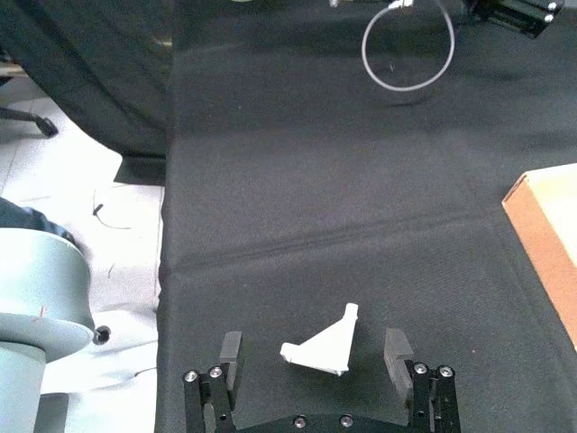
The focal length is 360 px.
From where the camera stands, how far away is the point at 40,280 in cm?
26.8

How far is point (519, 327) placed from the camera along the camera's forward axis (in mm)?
236

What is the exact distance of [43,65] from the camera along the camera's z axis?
97.3cm

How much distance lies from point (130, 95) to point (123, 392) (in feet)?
2.78

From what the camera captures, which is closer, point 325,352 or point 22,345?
point 325,352

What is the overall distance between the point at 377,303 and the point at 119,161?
4.193 feet

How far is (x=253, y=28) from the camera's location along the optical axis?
41.3 cm

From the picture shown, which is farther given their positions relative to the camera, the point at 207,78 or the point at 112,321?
the point at 112,321

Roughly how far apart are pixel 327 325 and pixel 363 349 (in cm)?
2.8

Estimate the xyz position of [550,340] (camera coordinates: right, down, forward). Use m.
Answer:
(0.172, 0.081, 0.230)

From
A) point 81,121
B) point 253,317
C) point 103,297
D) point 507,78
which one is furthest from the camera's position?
point 81,121

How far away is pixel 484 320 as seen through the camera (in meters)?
0.24

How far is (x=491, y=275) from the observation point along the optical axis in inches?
10.00

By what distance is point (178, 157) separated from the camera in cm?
32.9

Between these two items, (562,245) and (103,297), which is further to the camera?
(103,297)

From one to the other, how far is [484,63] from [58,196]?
1345mm

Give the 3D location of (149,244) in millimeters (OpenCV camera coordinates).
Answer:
(-437, 85, 1119)

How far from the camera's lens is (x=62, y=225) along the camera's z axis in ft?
3.86

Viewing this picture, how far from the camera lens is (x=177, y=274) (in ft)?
0.90

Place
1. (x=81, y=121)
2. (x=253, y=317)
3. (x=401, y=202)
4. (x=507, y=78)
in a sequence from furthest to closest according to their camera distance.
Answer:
(x=81, y=121) → (x=507, y=78) → (x=401, y=202) → (x=253, y=317)

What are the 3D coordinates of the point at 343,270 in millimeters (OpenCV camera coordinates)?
(41, 39, 265)

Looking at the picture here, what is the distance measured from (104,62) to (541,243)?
1.08 meters

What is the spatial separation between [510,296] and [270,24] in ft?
1.22
